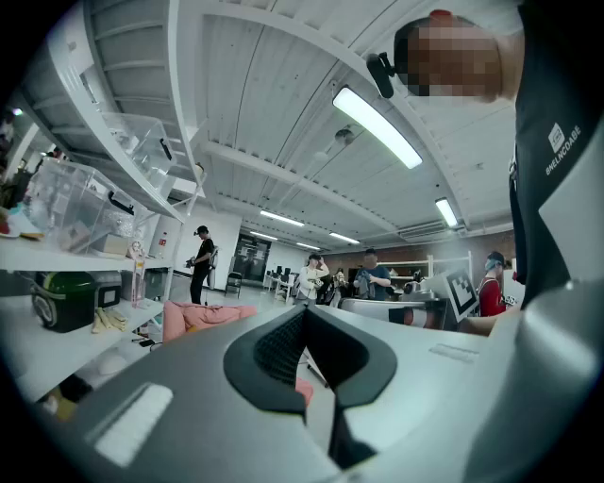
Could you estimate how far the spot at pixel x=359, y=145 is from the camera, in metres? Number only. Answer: 1.70
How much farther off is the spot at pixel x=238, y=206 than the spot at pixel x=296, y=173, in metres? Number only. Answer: 1.40
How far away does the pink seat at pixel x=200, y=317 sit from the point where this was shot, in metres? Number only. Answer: 0.66
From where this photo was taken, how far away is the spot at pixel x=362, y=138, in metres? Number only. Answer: 1.57
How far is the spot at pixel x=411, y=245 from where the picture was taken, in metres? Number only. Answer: 3.90
